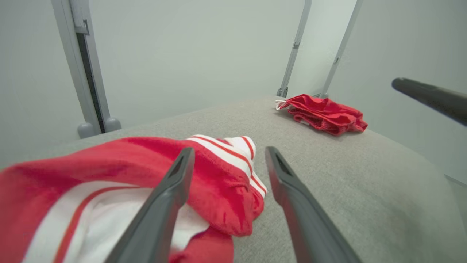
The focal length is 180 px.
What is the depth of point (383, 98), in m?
0.87
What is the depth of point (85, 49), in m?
0.44
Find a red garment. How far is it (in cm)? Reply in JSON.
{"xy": [333, 118], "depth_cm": 34.4}
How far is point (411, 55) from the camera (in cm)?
75.0
